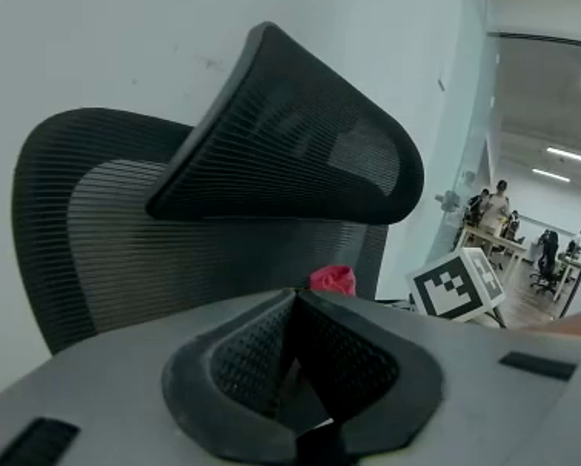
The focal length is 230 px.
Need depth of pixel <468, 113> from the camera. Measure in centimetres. Approximately 85.1 cm.
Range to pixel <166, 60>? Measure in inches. Approximately 7.5 in.
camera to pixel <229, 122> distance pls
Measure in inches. Approximately 4.2 in.
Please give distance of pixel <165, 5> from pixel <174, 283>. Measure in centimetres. Approximately 29.4 cm.
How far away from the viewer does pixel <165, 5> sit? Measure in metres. Approximately 0.156 m.
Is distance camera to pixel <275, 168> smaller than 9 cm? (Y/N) N.
